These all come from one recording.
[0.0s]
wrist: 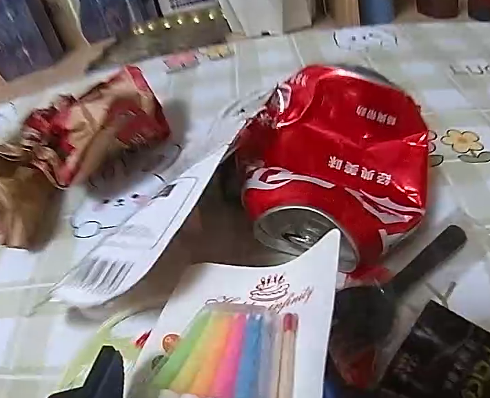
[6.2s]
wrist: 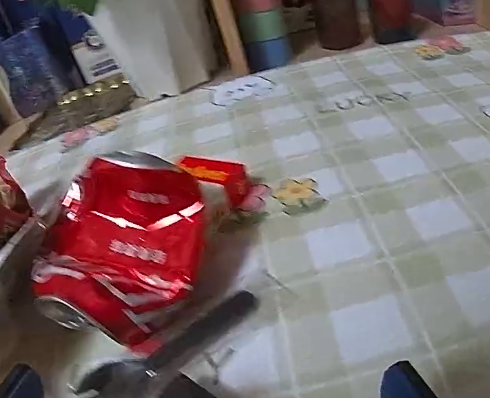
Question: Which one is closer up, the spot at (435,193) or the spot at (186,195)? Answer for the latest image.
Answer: spot at (186,195)

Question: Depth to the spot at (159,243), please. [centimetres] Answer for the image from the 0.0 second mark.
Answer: 14.8

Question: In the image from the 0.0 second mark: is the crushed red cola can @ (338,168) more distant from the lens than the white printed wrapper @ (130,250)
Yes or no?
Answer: Yes.

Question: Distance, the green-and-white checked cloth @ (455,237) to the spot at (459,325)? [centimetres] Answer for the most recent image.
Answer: 6.2

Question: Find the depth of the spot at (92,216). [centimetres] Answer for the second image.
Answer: 23.1

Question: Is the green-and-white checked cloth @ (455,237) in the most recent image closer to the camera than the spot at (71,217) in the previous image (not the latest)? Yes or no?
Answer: Yes.

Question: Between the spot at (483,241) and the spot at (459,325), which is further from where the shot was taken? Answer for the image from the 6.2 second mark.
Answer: spot at (483,241)

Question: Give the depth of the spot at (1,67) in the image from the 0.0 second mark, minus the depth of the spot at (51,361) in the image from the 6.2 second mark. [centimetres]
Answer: 45.6

